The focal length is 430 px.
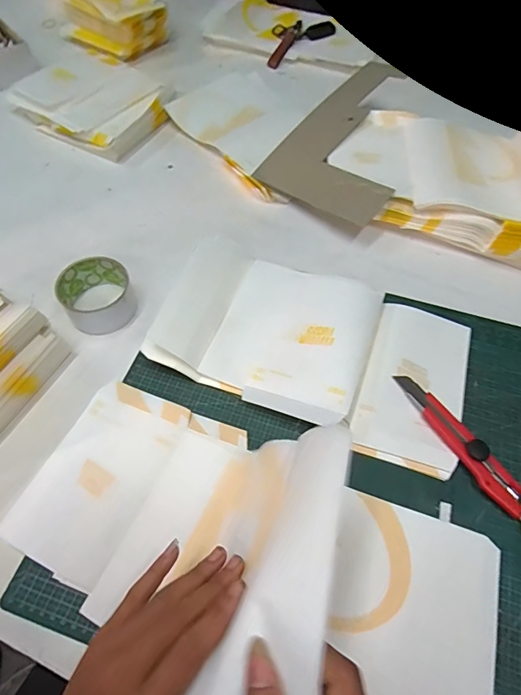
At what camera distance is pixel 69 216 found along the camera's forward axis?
0.63 m

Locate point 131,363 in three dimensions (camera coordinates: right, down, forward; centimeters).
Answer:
(-14.7, 1.8, 48.9)

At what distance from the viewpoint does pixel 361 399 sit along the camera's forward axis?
0.47 meters

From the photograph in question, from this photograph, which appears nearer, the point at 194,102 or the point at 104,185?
the point at 104,185

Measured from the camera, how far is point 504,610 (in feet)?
1.21

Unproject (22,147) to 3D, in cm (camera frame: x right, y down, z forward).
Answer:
(-38.6, -32.4, 69.6)

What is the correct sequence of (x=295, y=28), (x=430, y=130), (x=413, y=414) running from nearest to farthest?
1. (x=413, y=414)
2. (x=430, y=130)
3. (x=295, y=28)

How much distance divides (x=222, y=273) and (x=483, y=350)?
32.3 cm

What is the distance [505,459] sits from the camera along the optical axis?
44.2 cm

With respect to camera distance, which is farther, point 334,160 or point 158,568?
point 334,160

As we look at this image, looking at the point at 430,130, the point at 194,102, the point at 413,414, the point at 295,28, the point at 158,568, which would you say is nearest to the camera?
the point at 158,568

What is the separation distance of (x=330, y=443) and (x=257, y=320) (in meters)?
0.26

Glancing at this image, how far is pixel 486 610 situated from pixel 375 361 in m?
0.25

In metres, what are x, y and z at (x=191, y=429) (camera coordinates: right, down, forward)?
(-0.071, 0.083, 0.439)

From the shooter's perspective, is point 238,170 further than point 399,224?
Yes

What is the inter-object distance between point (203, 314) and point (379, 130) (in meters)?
0.41

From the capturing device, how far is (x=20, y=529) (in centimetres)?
39.4

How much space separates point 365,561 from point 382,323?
0.26 m

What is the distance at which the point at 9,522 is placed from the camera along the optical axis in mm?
398

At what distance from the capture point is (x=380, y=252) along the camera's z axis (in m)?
0.60

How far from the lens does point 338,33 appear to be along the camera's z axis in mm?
919

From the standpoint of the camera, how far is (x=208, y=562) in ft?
0.98

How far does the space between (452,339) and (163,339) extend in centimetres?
33.6
